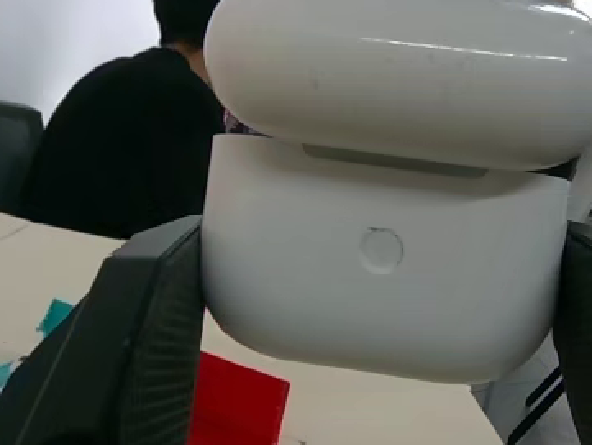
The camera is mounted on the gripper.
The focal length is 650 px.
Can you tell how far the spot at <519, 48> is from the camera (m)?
0.074 meters.
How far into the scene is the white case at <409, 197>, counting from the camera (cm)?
8.7 centimeters.
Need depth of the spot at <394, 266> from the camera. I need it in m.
0.087 meters.
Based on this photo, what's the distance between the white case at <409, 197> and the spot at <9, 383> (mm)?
52 millimeters.
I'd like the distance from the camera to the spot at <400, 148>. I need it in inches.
3.2 inches.
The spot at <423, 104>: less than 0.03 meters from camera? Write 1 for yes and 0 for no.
0
